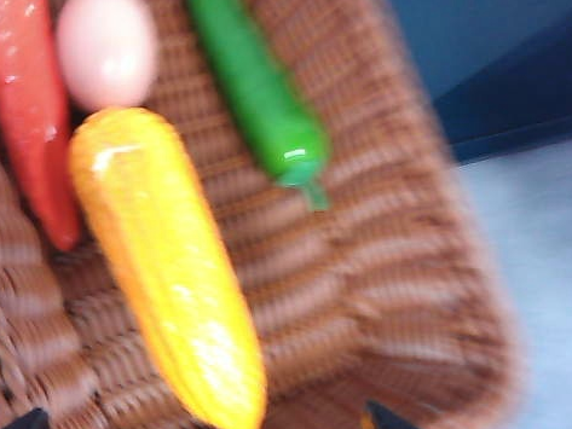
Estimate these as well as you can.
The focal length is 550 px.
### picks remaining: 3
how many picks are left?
There are 3 picks left.

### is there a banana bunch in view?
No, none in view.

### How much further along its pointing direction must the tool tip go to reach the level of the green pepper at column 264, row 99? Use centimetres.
15.7 cm

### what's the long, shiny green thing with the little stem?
It looks like a green chili pepper, probably a toy.

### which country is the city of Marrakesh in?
Morocco

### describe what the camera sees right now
A slightly blurry close-up of a brown woven basket holding what look like toy vegetables and a pale pink egg-shaped item.

